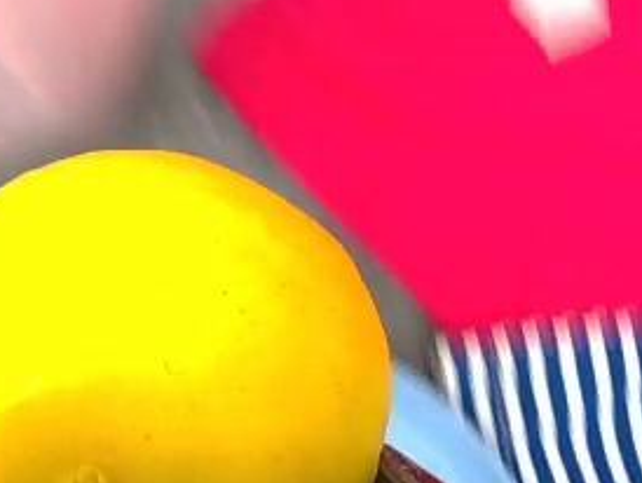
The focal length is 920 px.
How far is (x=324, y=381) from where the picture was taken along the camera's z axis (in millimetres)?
118

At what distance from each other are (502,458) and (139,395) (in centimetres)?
21.1

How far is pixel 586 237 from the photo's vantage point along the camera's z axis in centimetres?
32.8

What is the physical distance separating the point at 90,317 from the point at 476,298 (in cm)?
22.4

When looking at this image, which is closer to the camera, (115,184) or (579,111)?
(115,184)

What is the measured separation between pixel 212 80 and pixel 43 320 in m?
0.24

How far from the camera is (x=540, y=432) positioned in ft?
0.99

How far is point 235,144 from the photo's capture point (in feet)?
1.16

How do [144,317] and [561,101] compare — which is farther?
[561,101]

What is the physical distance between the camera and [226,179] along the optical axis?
0.13 metres

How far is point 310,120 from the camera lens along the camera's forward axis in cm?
34.0

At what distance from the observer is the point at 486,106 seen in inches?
13.51

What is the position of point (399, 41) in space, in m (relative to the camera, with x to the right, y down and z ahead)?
(0.026, -0.071, 0.348)

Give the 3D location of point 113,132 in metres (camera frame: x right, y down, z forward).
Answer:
(-0.081, -0.042, 0.354)

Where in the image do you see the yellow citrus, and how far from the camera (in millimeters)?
(132, 409), 109 millimeters

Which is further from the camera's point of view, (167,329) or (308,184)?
(308,184)

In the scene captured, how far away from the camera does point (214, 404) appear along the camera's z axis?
0.11 metres

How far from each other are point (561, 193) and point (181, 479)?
0.814ft
